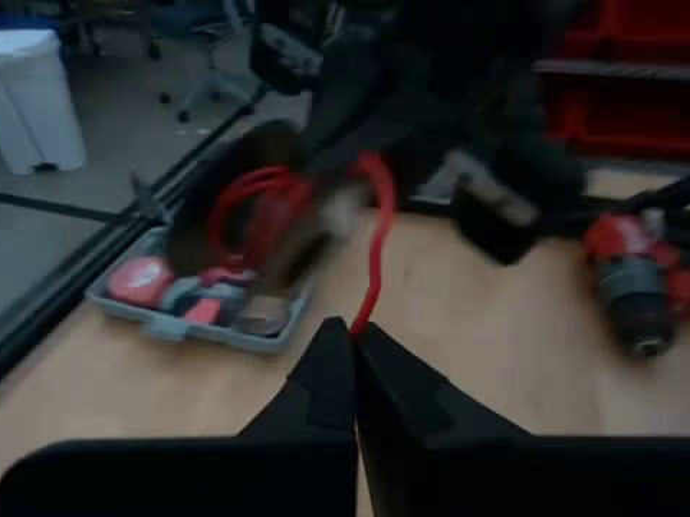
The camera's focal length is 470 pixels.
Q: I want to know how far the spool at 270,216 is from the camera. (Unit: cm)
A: I'd estimate 15.9 cm.
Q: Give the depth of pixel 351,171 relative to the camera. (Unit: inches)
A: I'd estimate 7.6 in.
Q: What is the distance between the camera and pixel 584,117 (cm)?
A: That's 174.2 cm.
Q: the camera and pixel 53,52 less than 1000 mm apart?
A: no
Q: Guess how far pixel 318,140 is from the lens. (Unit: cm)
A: Around 19.6 cm.
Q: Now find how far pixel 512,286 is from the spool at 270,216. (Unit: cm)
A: Approximately 37.4 cm.
